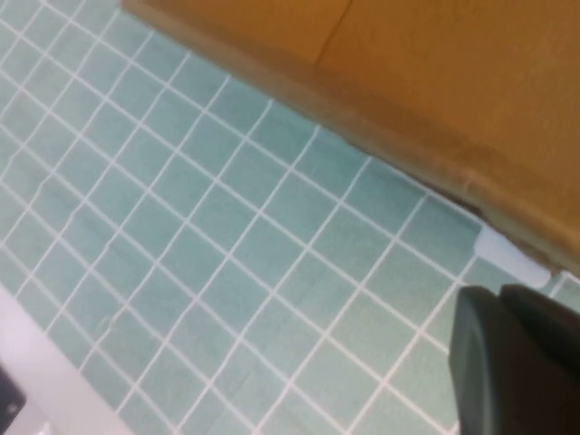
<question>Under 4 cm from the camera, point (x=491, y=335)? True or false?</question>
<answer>false</answer>
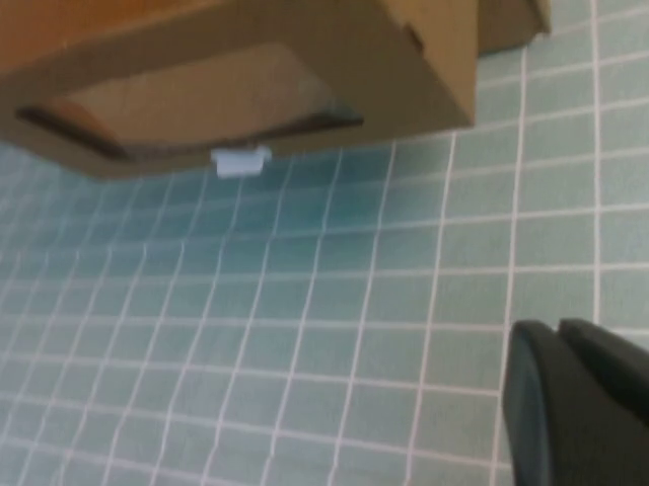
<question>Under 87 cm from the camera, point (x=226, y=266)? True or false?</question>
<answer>true</answer>
